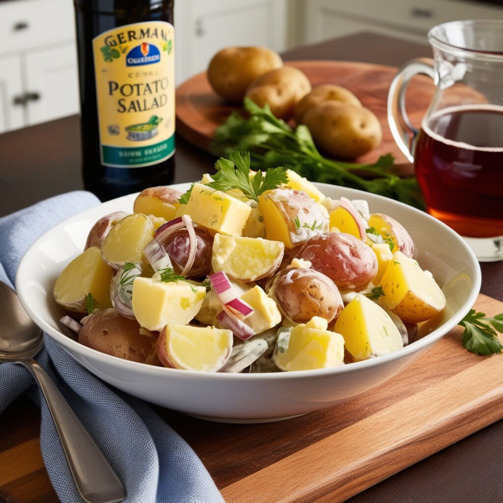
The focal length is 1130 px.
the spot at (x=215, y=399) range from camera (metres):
0.611
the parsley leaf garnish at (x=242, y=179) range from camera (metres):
0.708
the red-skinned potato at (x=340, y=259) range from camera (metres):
0.651
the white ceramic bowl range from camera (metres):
0.597
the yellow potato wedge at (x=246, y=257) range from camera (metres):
0.647
